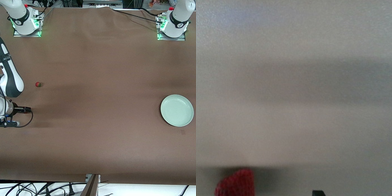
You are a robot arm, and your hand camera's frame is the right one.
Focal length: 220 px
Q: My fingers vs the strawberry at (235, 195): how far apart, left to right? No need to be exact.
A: left: 1 cm
